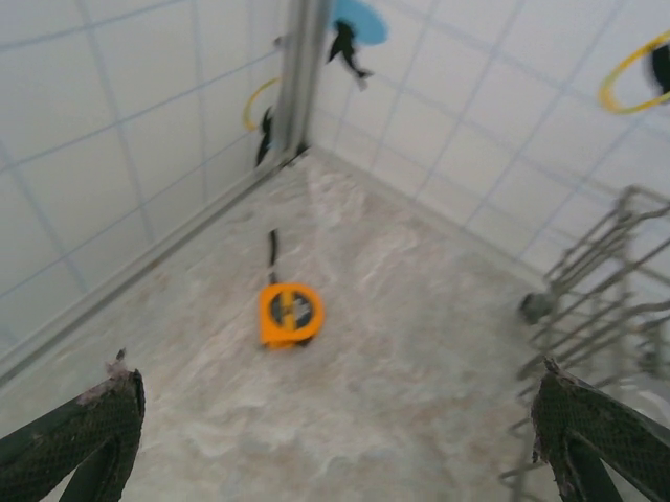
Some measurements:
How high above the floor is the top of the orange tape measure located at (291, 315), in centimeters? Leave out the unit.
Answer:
2.1
